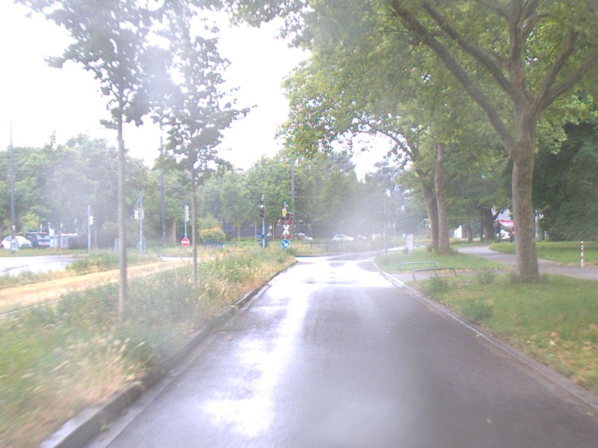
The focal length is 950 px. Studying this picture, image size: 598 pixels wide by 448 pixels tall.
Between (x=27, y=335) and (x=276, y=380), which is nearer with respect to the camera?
(x=276, y=380)

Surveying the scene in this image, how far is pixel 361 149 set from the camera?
56647 millimetres

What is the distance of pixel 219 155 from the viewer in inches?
792

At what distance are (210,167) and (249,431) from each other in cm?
1360

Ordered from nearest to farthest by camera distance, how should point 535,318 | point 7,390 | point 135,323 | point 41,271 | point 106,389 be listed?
point 7,390, point 106,389, point 135,323, point 535,318, point 41,271

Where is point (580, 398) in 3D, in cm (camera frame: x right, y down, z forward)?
(269, 159, 893)

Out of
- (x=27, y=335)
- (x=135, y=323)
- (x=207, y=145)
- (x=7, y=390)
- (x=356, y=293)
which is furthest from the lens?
(x=356, y=293)

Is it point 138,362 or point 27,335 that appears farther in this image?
point 27,335

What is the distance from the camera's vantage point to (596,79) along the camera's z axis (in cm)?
2661

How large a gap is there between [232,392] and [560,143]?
3581 centimetres

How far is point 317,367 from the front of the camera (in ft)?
36.0

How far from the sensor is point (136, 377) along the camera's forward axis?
8.27 m

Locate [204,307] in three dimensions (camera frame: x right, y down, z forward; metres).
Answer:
(-1.49, 1.26, 15.02)

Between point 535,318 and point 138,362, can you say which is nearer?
point 138,362

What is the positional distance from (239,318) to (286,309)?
90.8 inches

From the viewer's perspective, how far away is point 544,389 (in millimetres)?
9462

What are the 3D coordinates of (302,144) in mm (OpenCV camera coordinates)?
(199, -4329, 54284)

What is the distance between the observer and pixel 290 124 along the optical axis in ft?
173

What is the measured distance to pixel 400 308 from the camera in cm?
1989

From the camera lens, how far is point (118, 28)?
13.4m

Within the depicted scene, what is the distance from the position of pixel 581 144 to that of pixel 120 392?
45.2 metres

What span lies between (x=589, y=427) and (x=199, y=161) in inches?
555

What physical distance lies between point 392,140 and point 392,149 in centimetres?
77
